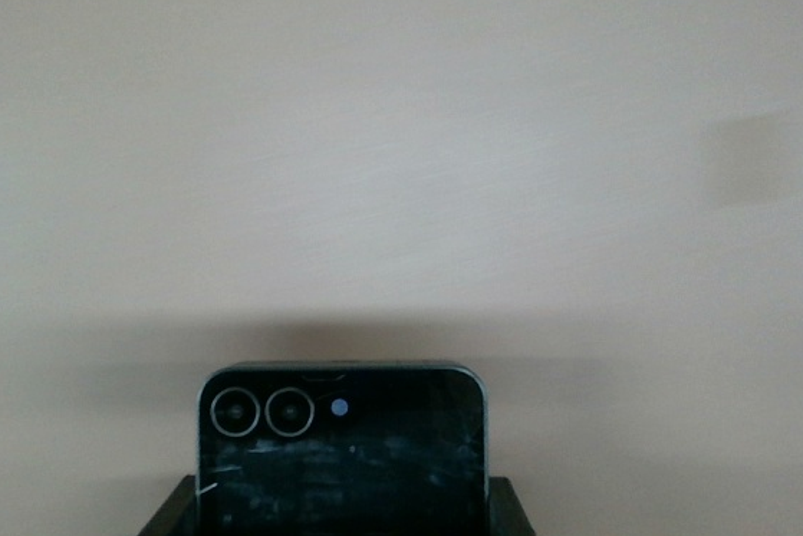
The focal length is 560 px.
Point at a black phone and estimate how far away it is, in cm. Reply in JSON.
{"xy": [342, 473], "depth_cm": 14.3}
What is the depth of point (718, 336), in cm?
19.1
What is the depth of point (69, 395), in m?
0.191
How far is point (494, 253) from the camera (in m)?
0.189
